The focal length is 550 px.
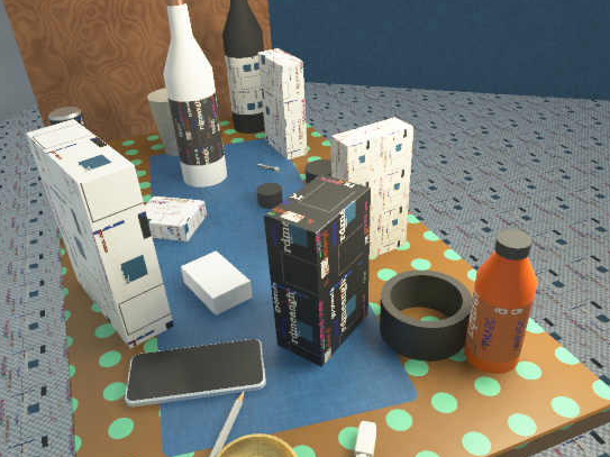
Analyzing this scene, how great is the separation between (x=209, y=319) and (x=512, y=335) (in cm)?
33.5

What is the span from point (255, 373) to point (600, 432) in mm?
1337

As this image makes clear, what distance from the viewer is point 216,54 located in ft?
4.037

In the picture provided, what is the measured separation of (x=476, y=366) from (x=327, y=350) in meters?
0.154

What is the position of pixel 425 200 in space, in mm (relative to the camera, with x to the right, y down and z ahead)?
(555, -129, 2586)

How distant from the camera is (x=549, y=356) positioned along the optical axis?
1.917ft

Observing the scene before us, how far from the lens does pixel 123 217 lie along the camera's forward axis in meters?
0.546

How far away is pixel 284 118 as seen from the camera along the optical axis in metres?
0.959

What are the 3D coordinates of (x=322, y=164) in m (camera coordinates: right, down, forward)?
(0.030, -0.106, 0.921)

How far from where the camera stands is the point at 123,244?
558mm

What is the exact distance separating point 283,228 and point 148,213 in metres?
0.369

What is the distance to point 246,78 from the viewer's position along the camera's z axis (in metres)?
1.051

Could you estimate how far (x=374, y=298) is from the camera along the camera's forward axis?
67.4cm

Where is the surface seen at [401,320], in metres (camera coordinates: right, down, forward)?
(0.099, 0.095, 0.570)

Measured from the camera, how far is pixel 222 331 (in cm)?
63.6

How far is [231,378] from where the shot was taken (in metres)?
0.565
